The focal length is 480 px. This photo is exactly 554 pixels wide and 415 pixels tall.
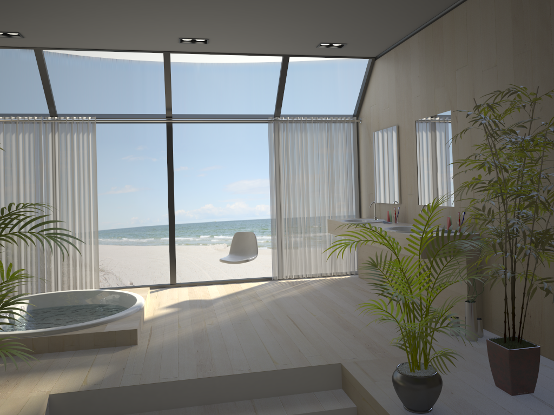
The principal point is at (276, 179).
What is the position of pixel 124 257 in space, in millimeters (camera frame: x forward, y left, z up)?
(15461, 4917, -2543)

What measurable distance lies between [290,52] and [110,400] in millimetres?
4010

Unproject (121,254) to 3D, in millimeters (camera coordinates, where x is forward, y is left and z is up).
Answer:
(15414, 5006, -2449)

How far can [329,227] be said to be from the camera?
6.09 m

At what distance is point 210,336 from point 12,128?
3.50m

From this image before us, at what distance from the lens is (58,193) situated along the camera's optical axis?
5.62m

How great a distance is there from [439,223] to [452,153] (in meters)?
0.69

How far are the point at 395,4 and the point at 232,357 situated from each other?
3170 mm

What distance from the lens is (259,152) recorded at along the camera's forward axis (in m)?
16.4

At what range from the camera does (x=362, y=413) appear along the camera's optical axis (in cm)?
287

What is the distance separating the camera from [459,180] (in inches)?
165

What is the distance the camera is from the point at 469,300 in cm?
387

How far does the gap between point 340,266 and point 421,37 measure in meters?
3.03

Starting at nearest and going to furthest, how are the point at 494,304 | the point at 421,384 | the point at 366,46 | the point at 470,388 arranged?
the point at 421,384 < the point at 470,388 < the point at 494,304 < the point at 366,46

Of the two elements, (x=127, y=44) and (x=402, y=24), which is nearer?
(x=402, y=24)

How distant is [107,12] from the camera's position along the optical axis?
13.5 feet

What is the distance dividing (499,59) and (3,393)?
4.06 m

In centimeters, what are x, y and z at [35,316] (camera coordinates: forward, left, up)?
(461, 233, -133)

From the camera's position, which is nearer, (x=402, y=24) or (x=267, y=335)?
(x=267, y=335)

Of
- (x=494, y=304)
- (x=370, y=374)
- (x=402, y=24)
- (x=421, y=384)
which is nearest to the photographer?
(x=421, y=384)

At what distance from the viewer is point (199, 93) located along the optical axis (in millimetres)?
16258

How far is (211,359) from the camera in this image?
337cm
